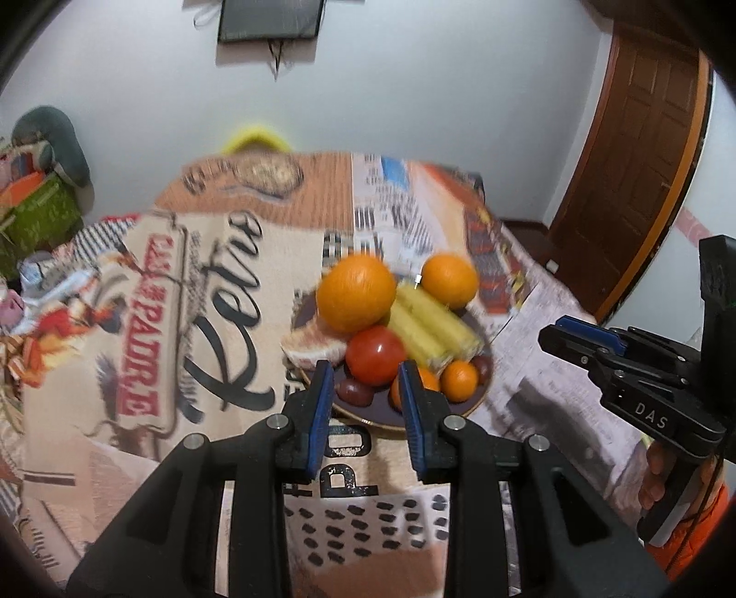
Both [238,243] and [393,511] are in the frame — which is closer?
[393,511]

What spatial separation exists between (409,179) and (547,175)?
178.0cm

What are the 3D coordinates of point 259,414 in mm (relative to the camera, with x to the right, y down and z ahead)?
(-84, 91, 193)

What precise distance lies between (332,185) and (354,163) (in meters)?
0.107

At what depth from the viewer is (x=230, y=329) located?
0.784 feet

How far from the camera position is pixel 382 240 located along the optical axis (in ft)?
1.276

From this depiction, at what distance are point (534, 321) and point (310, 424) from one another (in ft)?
1.109

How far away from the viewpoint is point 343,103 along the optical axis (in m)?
1.018

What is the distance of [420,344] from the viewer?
0.232 metres

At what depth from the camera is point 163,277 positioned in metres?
0.264

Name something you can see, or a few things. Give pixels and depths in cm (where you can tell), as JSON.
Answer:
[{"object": "newspaper-print cloth", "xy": [221, 294], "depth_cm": 25.9}, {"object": "tomato", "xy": [375, 354], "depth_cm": 20.7}, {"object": "dark plate", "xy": [368, 416], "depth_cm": 19.4}, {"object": "wooden door", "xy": [644, 184]}]

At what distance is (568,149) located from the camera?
4.887ft

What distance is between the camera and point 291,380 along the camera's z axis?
8.69 inches

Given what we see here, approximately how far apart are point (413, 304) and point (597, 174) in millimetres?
2073

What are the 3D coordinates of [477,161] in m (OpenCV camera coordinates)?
(0.631, -0.780, 1.422)

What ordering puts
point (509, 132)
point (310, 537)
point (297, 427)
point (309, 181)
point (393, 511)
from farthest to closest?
1. point (509, 132)
2. point (309, 181)
3. point (393, 511)
4. point (310, 537)
5. point (297, 427)

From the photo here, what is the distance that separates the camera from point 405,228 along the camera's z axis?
42.0 centimetres

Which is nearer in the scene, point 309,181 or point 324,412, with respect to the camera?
point 324,412
